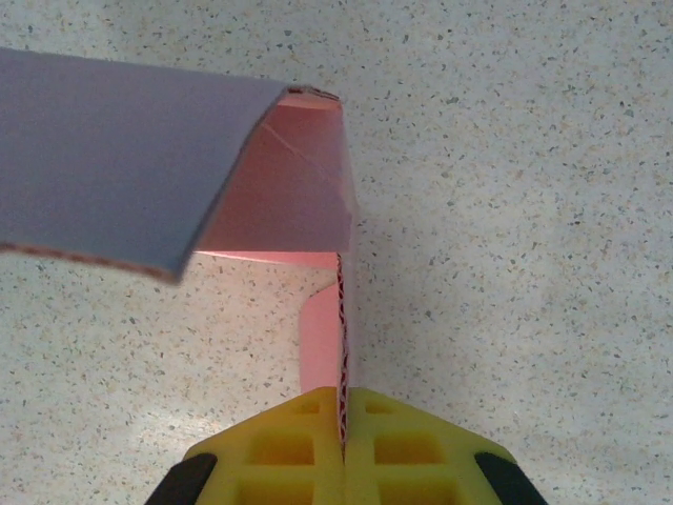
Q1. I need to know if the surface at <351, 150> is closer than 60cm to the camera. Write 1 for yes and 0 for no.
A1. 1

